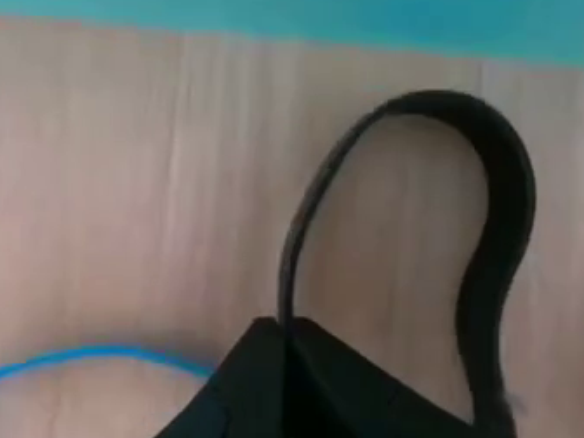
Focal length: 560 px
Q: Check whether the distance from the camera to pixel [190, 411] exceeds 3cm. Answer yes or no.
A: Yes.
Q: For the log: distance between pixel [190, 411] and pixel [386, 25]?
A: About 8.2cm.
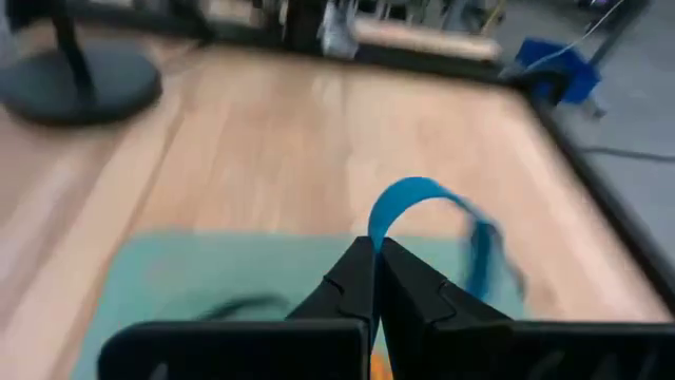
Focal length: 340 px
Q: Check whether the distance from the camera to pixel [581, 26] exceeds 180cm. Answer yes or no.
A: Yes.
Q: For the log: distance between pixel [581, 26] and pixel [564, 200]?
A: About 390.5cm.
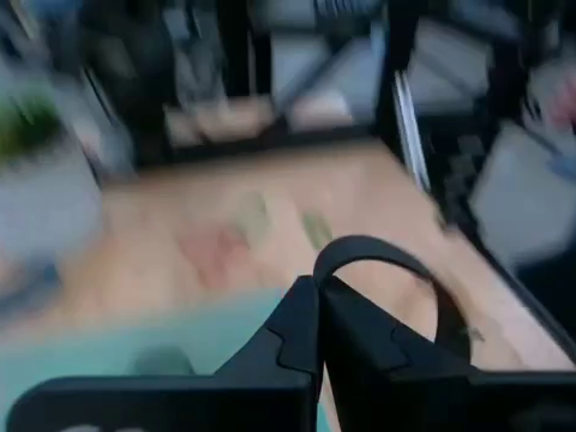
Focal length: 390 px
Q: Check whether the distance from the camera to pixel [441, 109] exceeds 36cm. Answer yes or no.
A: Yes.
Q: For the log: distance between pixel [384, 52] and pixel [532, 53]?
A: About 25.7cm.
